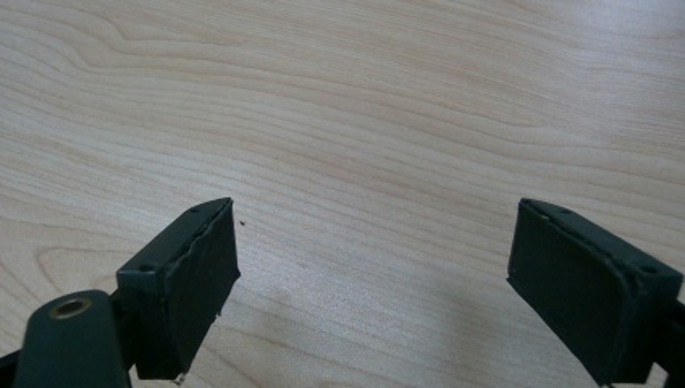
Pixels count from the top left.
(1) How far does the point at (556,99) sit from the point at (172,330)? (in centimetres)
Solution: 17.7
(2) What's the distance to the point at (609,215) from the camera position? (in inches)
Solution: 5.1
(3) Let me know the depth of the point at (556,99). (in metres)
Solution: 0.162
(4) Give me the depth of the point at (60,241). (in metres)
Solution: 0.131
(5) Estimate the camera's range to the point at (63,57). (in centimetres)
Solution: 18.7
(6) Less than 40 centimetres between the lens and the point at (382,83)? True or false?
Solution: True
